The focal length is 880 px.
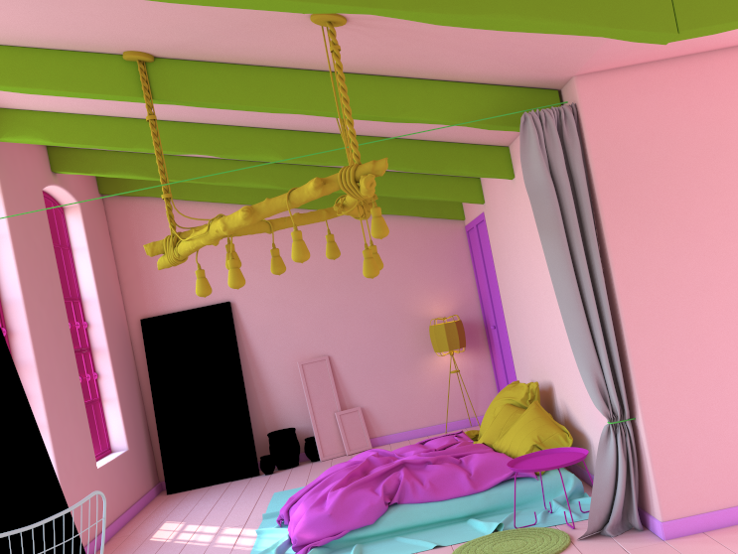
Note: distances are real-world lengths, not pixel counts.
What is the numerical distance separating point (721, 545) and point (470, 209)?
6260 mm

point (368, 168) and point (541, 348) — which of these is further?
point (541, 348)

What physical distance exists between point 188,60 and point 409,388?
6508mm

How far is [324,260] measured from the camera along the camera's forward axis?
37.4ft

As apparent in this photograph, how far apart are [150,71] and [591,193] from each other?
2.91 m

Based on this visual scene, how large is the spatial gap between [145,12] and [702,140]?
11.1ft

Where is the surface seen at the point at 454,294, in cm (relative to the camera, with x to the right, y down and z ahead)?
(111, 23, 1142)

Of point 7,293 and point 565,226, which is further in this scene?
point 7,293

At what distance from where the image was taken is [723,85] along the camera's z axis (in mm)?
5455

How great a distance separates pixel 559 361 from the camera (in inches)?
290

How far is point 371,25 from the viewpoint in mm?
4786

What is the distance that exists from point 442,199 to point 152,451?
16.3 feet

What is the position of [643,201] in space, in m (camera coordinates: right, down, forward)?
(1.70, -0.47, 5.42)

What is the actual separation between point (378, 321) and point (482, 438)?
12.7 ft

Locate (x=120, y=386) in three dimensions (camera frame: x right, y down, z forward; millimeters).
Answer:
(-2911, 1291, 10439)

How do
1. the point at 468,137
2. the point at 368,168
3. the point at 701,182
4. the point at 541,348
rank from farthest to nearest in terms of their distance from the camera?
1. the point at 541,348
2. the point at 468,137
3. the point at 701,182
4. the point at 368,168

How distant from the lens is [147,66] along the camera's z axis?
5743 millimetres

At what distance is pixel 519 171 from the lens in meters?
7.52

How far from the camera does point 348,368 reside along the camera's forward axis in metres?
11.4

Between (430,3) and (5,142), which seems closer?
(430,3)

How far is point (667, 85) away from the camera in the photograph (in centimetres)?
545

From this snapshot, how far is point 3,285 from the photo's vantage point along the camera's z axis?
8.00 m

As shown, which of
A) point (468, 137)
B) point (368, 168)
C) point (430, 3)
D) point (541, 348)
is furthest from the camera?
point (541, 348)
